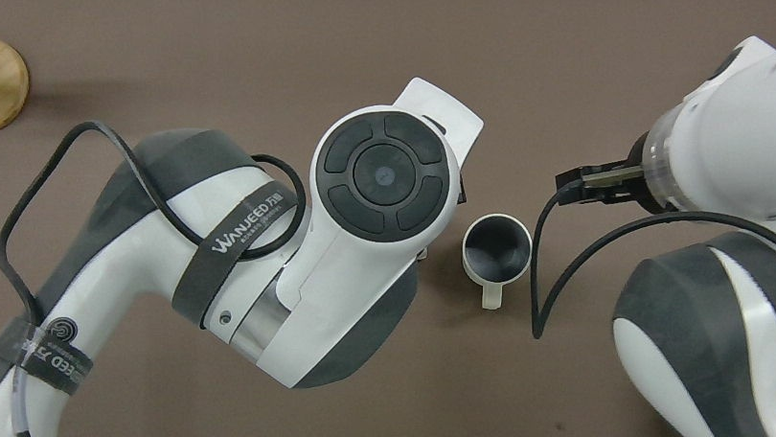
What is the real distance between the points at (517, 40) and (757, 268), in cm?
63.2
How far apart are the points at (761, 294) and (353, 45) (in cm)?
69.7
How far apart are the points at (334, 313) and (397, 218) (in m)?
0.07
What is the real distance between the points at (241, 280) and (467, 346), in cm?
51.5
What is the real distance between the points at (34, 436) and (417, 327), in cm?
55.1
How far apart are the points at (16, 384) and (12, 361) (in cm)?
1.1
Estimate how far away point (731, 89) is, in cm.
35.3
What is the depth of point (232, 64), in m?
0.89
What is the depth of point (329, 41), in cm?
88.9
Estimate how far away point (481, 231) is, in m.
0.86
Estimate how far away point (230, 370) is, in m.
0.84
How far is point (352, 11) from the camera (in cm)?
89.0
